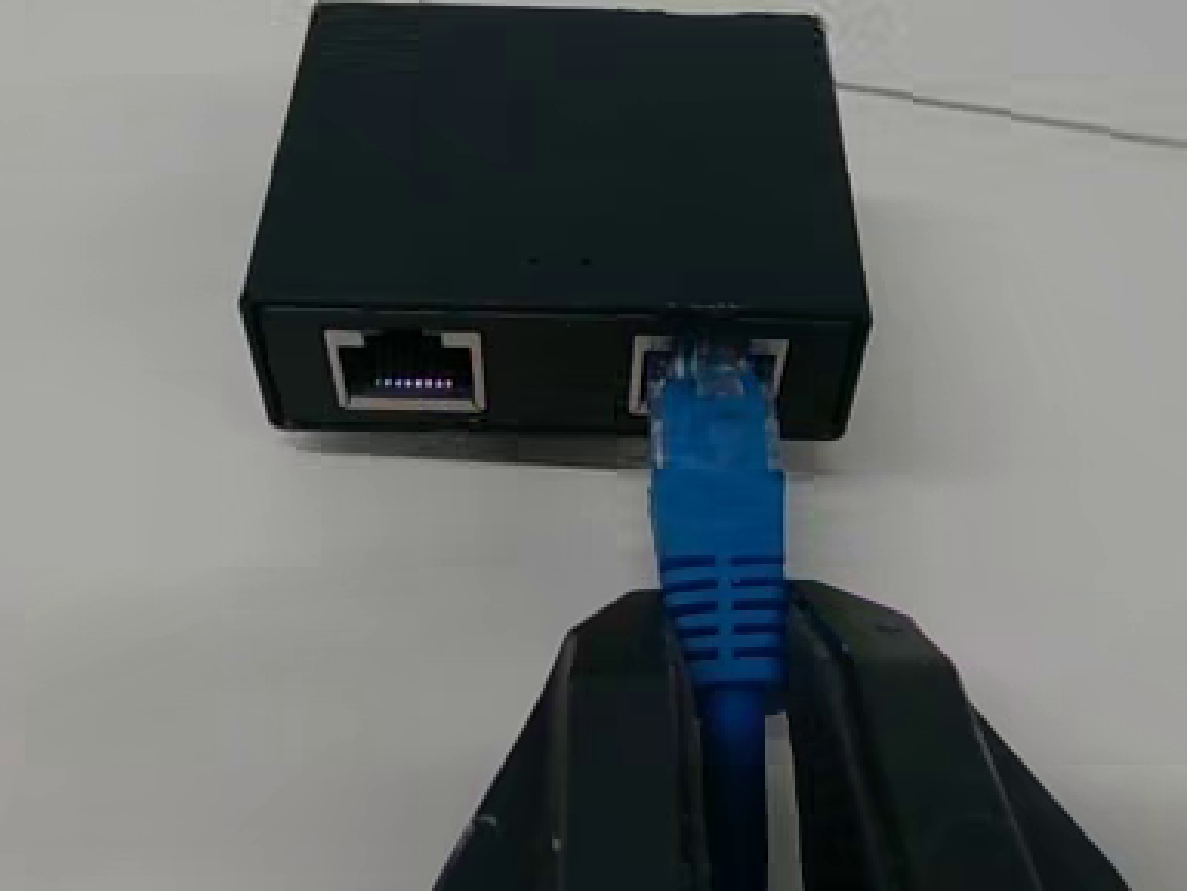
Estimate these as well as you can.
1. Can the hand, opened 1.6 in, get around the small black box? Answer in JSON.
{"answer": false}
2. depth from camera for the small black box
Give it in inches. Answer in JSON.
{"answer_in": 4.9}
